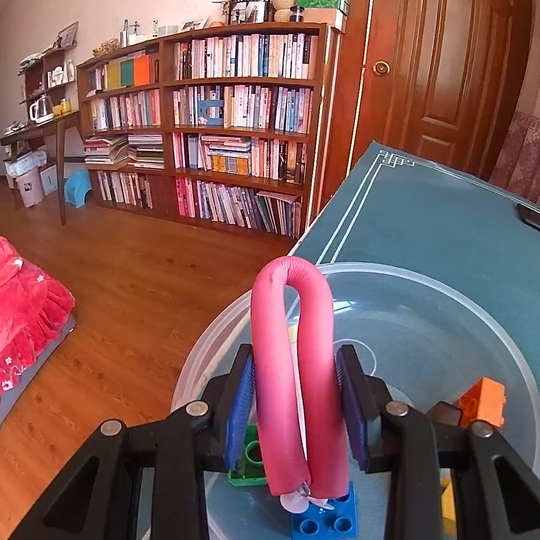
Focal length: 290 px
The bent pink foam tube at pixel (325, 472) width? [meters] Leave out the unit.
0.030
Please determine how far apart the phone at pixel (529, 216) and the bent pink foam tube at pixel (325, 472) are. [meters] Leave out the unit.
0.548
